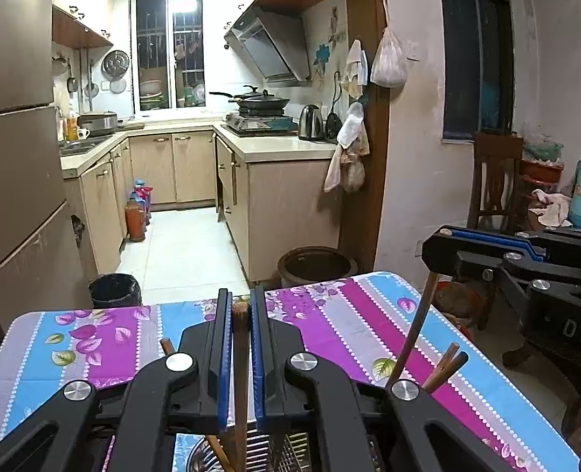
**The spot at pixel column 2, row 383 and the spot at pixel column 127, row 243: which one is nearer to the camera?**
spot at pixel column 2, row 383

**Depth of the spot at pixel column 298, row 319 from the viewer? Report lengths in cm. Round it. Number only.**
55

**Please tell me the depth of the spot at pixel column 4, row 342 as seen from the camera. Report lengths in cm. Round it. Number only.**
39

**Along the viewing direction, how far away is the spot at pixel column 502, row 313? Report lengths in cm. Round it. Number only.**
166

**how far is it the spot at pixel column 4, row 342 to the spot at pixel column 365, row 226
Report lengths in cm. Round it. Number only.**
153

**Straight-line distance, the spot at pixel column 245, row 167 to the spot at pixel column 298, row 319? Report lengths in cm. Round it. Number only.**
115

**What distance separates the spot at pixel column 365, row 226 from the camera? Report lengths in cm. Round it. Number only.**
163

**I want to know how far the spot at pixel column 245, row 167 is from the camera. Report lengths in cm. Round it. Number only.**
158

